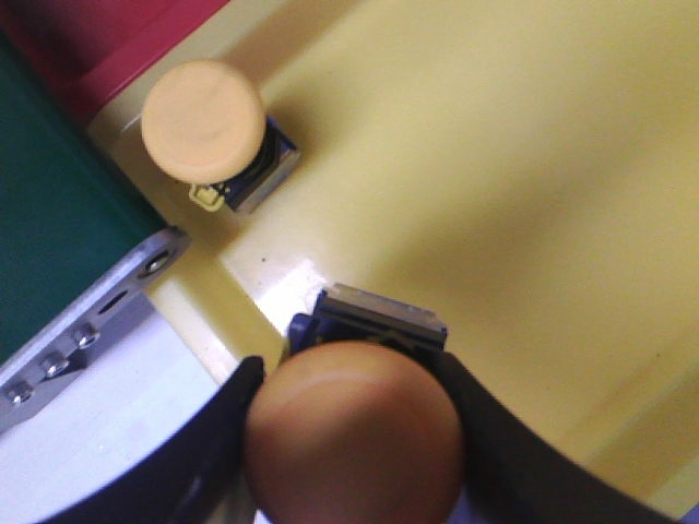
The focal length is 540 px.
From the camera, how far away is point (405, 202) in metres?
0.24

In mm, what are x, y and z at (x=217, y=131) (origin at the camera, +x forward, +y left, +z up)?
(167, 40, 37)

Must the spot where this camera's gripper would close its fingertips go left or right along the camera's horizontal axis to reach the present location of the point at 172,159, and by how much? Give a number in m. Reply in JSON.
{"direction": "left", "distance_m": 0.057}

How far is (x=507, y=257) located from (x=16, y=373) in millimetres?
190

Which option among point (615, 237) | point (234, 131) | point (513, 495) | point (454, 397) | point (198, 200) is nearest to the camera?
point (513, 495)

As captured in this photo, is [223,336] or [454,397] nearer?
[454,397]

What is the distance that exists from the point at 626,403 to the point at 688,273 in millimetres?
62

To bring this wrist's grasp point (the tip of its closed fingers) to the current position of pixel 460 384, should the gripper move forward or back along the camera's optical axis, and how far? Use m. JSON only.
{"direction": "back", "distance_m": 0.020}

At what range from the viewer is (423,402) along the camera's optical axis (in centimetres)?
8.8

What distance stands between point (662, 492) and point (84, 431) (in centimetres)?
24.0

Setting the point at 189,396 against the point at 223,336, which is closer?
the point at 223,336

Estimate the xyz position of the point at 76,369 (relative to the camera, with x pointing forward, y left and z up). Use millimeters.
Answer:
(230, 114, -51)

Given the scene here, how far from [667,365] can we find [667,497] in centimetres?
5.5

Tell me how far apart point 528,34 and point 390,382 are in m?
0.21

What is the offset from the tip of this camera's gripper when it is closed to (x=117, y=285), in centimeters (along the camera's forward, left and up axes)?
(5.7, 7.6, 2.0)

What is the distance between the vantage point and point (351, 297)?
117 mm

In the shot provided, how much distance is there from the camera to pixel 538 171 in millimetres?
238

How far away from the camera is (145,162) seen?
0.704 ft

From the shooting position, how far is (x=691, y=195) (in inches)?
9.27

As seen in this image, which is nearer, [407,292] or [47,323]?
[47,323]

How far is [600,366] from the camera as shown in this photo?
0.23m

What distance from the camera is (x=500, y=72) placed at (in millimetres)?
240

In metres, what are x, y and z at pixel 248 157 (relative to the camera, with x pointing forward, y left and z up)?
(0.169, 0.031, 0.029)

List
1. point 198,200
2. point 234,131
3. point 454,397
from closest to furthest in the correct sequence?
1. point 454,397
2. point 234,131
3. point 198,200

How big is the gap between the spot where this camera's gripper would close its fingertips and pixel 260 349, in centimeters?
11.5

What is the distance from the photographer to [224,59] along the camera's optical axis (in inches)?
8.56
